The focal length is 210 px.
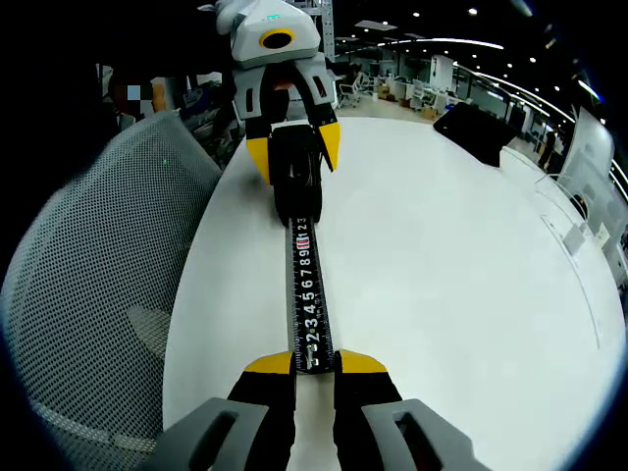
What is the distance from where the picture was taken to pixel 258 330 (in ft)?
0.449

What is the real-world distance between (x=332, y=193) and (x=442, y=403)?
22.6 cm

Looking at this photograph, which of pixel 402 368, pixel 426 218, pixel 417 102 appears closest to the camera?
pixel 402 368

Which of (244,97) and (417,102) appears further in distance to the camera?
(417,102)

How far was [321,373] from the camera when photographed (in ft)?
0.364

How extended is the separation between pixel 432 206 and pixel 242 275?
0.211 m

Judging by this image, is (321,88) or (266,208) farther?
(266,208)

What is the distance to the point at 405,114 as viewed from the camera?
2776 millimetres

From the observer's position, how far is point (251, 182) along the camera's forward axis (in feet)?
0.855

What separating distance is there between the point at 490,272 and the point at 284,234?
20.9cm

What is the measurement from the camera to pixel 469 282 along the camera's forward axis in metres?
0.147

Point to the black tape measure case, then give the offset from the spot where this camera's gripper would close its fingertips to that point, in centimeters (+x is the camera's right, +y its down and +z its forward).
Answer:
(295, 181), offset (-2.2, -12.4, 5.7)

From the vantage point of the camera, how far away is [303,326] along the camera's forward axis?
129mm

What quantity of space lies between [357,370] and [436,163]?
323 mm

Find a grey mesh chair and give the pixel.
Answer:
[89, 285]

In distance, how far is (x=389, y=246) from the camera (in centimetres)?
17.6

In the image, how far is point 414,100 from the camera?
2.954m

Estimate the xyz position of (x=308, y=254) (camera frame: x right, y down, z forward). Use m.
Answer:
(-0.006, 0.005, 0.169)

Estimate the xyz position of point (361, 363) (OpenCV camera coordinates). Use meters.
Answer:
(0.022, 0.054, 0.087)
